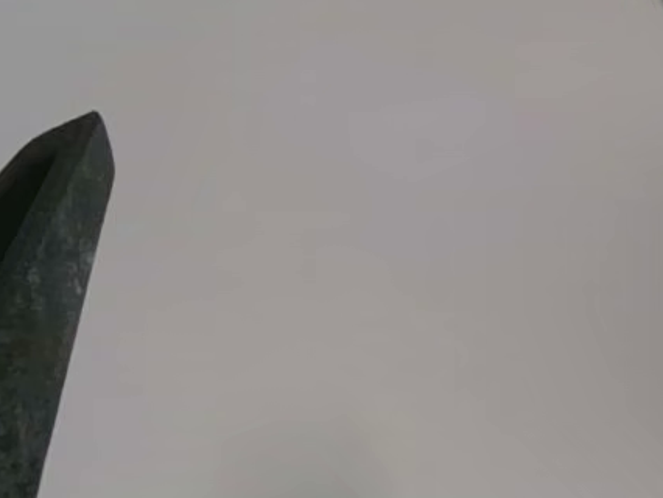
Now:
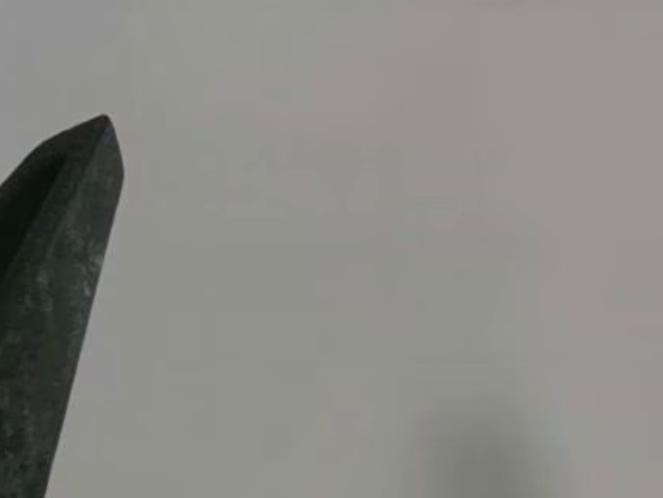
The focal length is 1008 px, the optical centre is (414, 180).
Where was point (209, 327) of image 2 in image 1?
[62, 385]
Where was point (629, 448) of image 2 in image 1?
[410, 431]
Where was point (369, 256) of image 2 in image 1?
[188, 297]
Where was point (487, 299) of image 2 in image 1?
[290, 322]
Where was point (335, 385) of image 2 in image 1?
[174, 418]
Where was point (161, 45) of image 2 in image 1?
out of view
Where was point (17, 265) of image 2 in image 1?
on the gripper
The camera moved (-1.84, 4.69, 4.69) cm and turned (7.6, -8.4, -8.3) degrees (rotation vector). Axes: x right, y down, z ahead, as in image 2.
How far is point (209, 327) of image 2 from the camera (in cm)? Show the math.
Same point in image 1: (62, 385)
Lens distortion: small
Corrected for the turn = (62, 385) rotated by (-7.6, 8.4, 8.3) degrees = (177, 474)
Disparity in y = 474 - 327 = 147 px
Pixels from centre = 474 - 180 = 294 px
Depth = (focal length · move down - pixels from centre · move ahead) / disparity = (1008 · 4.69 - 294 · 4.69) / 147 = (4727.52 - 1378.86) / 147 = 3348.66 / 147 = 22.8 cm
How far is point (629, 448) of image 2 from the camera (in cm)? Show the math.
Same point in image 1: (410, 431)
Lens distortion: small
Corrected for the turn = (410, 431) rotated by (-7.6, 8.4, 8.3) degrees = (513, 589)
Disparity in y = 589 - 448 = 141 px
Pixels from centre = 589 - 180 = 409 px
Depth = (focal length · move down - pixels from centre · move ahead) / disparity = (1008 · 4.69 - 409 · 4.69) / 141 = (4727.52 - 1918.21) / 141 = 2809.31 / 141 = 19.9 cm
